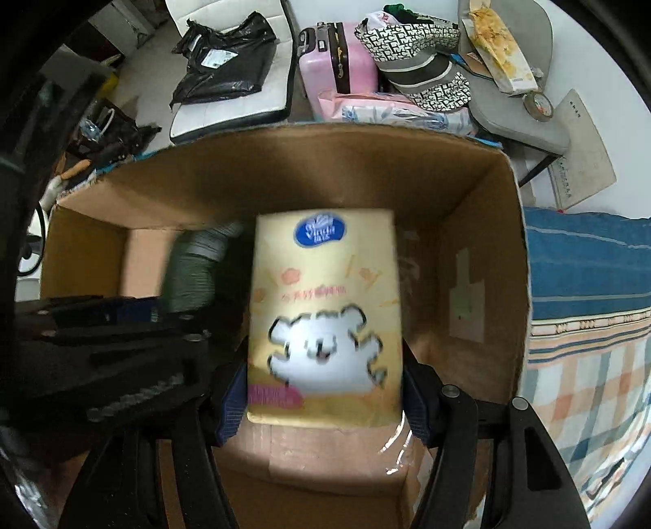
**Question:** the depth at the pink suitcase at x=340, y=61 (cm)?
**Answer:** 50.7 cm

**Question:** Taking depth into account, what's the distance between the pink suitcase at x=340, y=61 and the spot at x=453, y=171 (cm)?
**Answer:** 66.0 cm

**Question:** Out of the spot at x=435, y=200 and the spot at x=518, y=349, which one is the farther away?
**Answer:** the spot at x=435, y=200

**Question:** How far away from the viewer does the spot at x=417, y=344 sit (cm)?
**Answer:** 16.0 cm

